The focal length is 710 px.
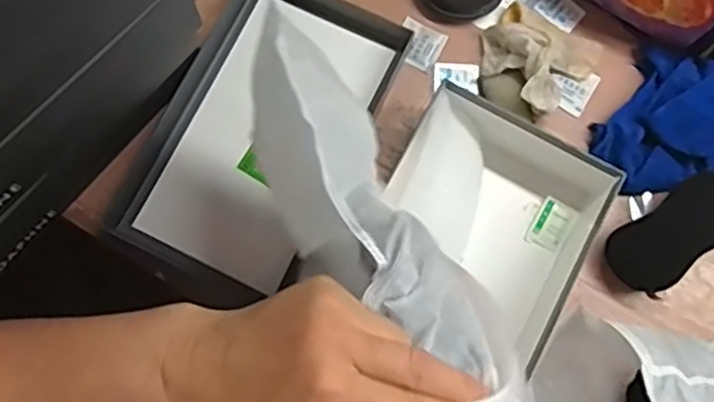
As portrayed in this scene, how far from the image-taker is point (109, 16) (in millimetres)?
482

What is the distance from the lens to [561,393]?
61.5 centimetres

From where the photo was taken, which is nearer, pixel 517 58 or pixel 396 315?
pixel 396 315

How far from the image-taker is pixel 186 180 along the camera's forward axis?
0.69 m

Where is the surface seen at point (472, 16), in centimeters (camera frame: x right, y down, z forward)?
(11.9, -19.1, 71.9)

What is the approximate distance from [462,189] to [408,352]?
0.36 meters

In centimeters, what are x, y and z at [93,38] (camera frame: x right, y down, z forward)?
(-18.7, -11.6, 48.8)

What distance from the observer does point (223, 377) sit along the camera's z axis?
1.075 feet

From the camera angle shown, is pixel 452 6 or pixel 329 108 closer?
pixel 329 108

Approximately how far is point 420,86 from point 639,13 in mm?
227

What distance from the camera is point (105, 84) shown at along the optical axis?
561mm

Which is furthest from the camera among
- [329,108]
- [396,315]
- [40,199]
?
[40,199]

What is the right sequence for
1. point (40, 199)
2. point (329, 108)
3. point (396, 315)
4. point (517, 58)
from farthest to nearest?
point (517, 58) → point (40, 199) → point (329, 108) → point (396, 315)

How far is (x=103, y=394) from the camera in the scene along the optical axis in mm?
335

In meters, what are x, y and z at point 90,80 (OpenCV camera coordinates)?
(-0.206, -0.094, 0.535)

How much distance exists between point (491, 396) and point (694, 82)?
472 mm

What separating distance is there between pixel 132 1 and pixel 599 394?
19.44 inches

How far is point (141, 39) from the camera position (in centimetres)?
55.3

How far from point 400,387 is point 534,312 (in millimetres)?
392

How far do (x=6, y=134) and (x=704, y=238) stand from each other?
584 mm

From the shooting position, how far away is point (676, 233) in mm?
663

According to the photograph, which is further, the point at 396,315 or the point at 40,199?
the point at 40,199

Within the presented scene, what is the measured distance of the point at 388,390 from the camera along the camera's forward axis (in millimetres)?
310
